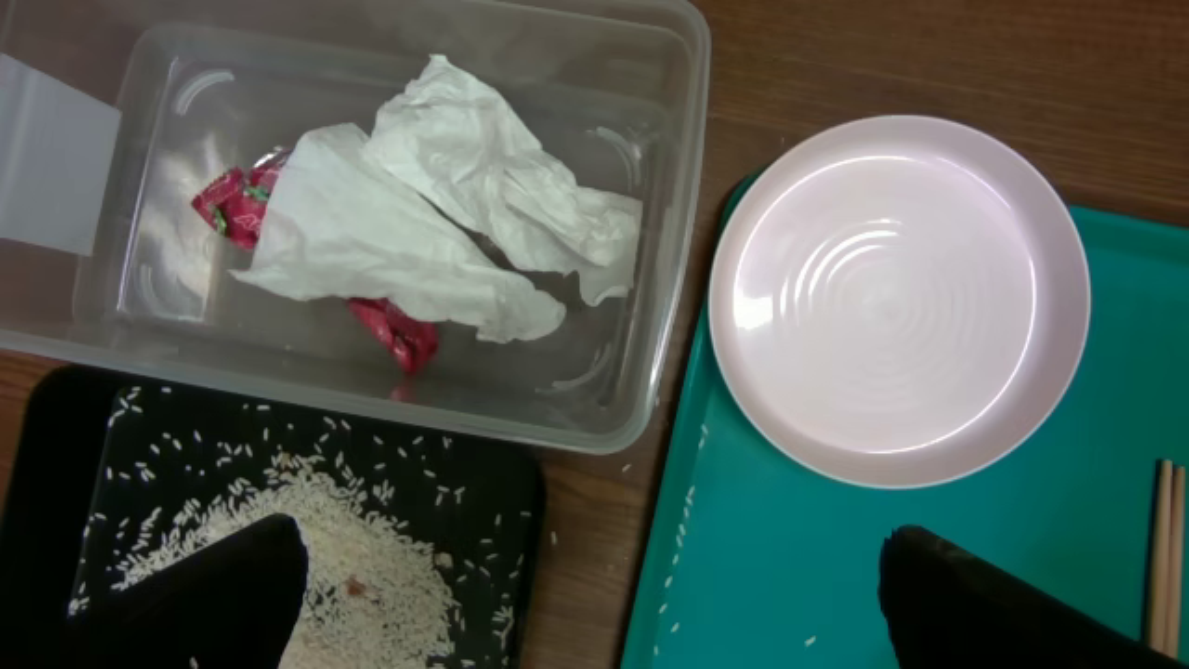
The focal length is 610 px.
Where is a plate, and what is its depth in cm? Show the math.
Pixel: (901, 277)
Edge pixels: (710, 302), (1089, 302)
Size in pixels = 1089 - 710 = 379 px
Real size: about 18.6 cm
Distance = focal length * real size / size in pixels = 610 * 18.6 / 379 = 29.9 cm
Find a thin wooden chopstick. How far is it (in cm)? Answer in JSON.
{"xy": [1158, 575], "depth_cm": 31.1}
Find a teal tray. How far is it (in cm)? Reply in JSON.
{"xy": [770, 601], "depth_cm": 32.1}
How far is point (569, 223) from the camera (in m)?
0.31
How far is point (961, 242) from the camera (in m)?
0.32
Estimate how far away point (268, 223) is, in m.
0.30
